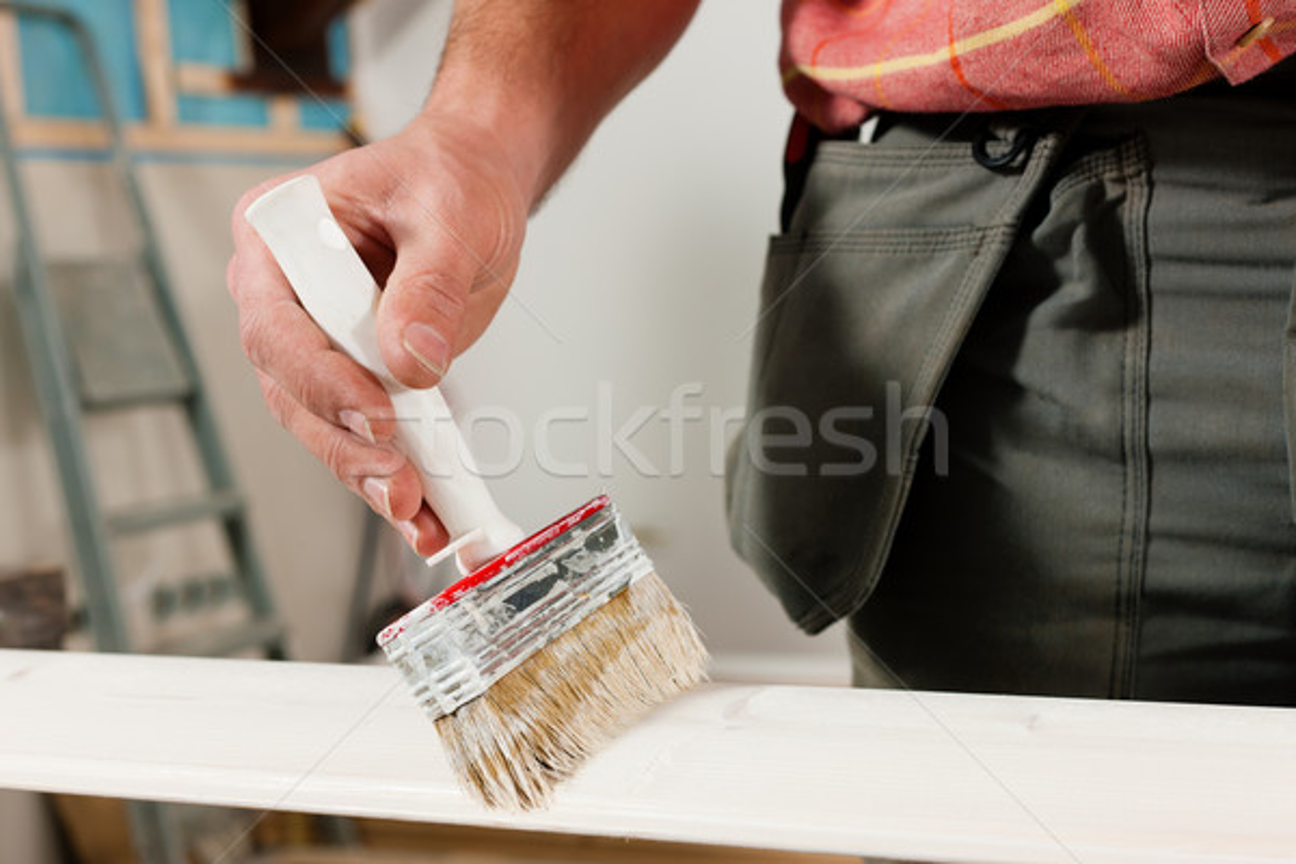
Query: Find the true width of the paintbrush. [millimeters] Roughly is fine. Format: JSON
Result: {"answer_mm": 91}
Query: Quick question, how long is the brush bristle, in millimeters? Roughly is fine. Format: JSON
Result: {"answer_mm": 94}
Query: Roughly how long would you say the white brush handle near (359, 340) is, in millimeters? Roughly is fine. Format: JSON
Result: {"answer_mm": 148}
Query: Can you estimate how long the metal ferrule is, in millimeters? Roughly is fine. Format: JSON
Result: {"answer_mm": 90}
